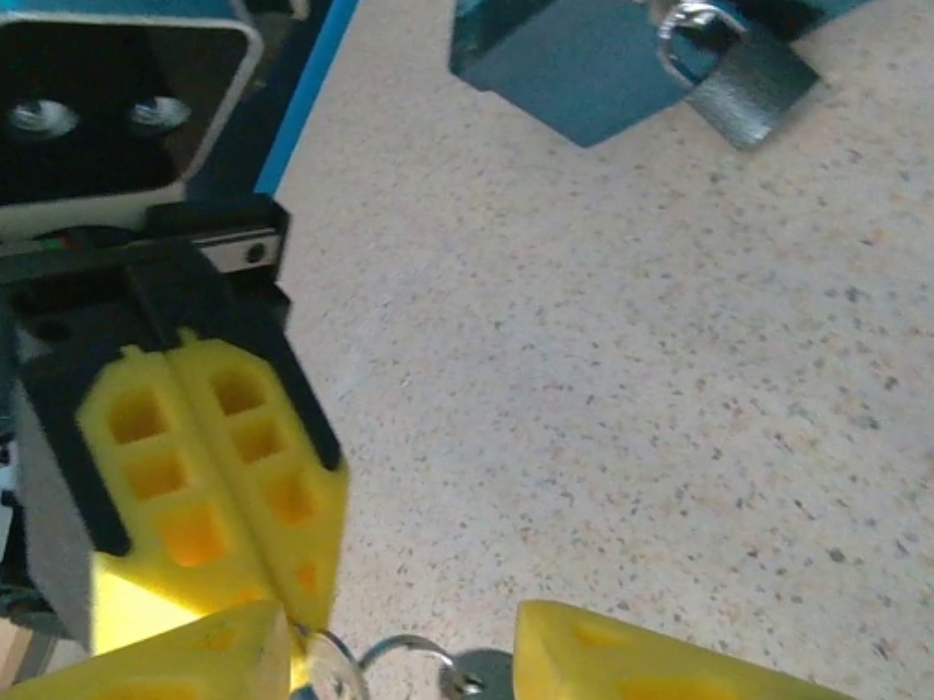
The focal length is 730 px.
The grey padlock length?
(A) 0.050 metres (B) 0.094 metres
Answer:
(A) 0.050 metres
